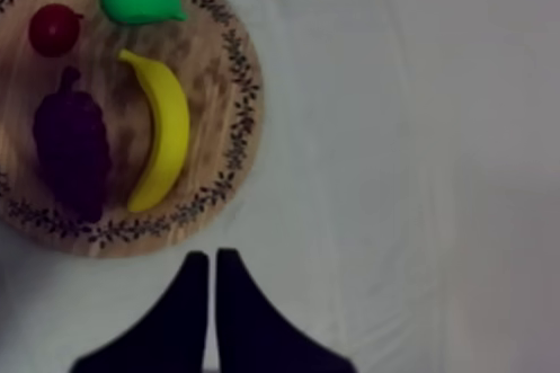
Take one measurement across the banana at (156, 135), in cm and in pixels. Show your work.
Actual size ≈ 12.8 cm
Edges: (153, 59), (160, 202)
Apparent size = √((160 - 153)² + (202 - 59)²) = 143 px
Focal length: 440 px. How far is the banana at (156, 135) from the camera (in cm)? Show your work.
Distance from the camera = focal length × actual size / apparent size = 440 × 12.8 / 143 = 39.4 cm
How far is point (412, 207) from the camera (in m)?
0.540
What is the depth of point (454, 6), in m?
0.464
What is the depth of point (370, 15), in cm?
52.1
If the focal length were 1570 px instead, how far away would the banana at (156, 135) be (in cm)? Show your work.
Distance from the camera = focal length × actual size / apparent size = 1570 × 12.8 / 143 = 140.5 cm
